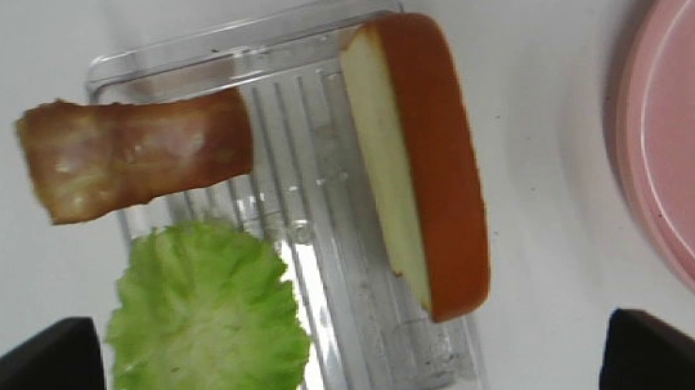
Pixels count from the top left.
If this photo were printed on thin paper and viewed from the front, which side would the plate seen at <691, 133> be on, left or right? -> right
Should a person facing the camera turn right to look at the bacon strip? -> yes
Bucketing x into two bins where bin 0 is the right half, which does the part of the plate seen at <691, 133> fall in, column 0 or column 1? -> column 0
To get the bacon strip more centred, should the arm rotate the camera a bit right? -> no
